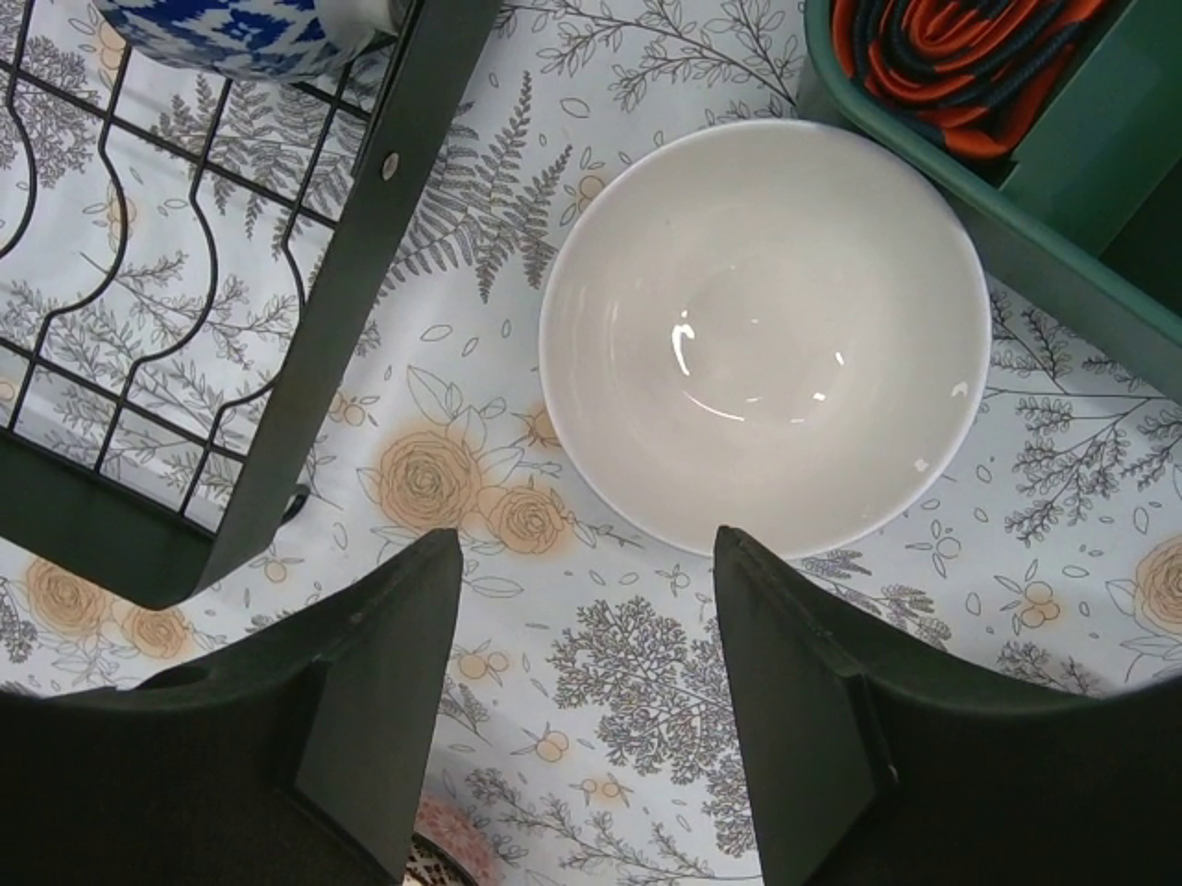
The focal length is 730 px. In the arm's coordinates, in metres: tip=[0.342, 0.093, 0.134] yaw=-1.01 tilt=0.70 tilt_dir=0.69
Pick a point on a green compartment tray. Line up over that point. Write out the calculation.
Green compartment tray: at (1077, 226)
Where the gripper would land: (609, 484)
Error right in the picture ≈ 0.145 m
Error up in the picture ≈ 0.075 m
Picture right, in the arm's axes = (cos(yaw), sin(yaw)) = (cos(-1.01), sin(-1.01)) = (0.532, -0.847)
Picture up, in the arm's axes = (-sin(yaw), cos(yaw)) = (0.847, 0.532)
Move = error right * picture right + error up * picture up = 0.145 * (0.532, -0.847) + 0.075 * (0.847, 0.532) = (0.141, -0.083) m
Goal = tip + move = (0.342, 0.093) + (0.141, -0.083) = (0.483, 0.010) m
Distance to move = sqrt(0.141^2 + (-0.083)^2) = 0.164 m
Lined up already (within 0.02 m)? 0.164 >= 0.02, so no
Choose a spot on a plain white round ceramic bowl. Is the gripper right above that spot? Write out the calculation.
Plain white round ceramic bowl: at (765, 342)
Where the gripper would land: (609, 484)
Error right in the picture ≈ 0.049 m
Error up in the picture ≈ 0.038 m
Picture right, in the arm's axes = (cos(yaw), sin(yaw)) = (cos(-1.01), sin(-1.01)) = (0.532, -0.847)
Picture up, in the arm's axes = (-sin(yaw), cos(yaw)) = (0.847, 0.532)
Move = error right * picture right + error up * picture up = 0.049 * (0.532, -0.847) + 0.038 * (0.847, 0.532) = (0.058, -0.021) m
Goal = tip + move = (0.342, 0.093) + (0.058, -0.021) = (0.400, 0.072) m
Distance to move = sqrt(0.058^2 + (-0.021)^2) = 0.062 m
Lined up (within 0.02 m)? 0.062 >= 0.02, so no
